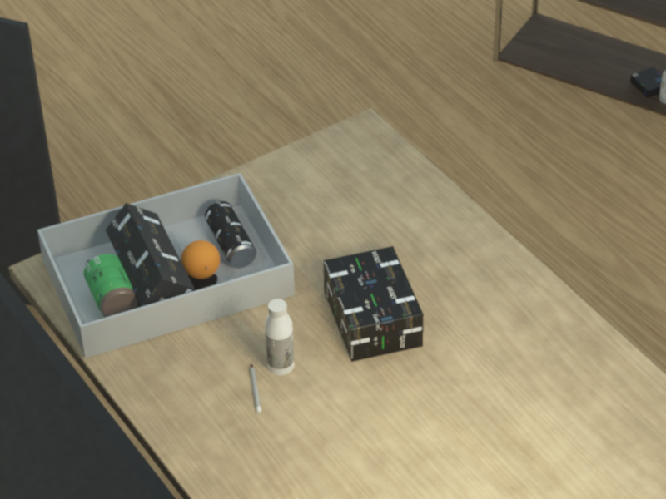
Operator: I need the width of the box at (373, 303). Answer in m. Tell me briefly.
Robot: In reality, the box at (373, 303) is 0.15 metres wide.
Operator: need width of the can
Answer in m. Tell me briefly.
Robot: In reality, the can is 0.05 metres wide.
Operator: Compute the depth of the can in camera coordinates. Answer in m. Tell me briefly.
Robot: The can appears at a camera distance of 3.18 metres.
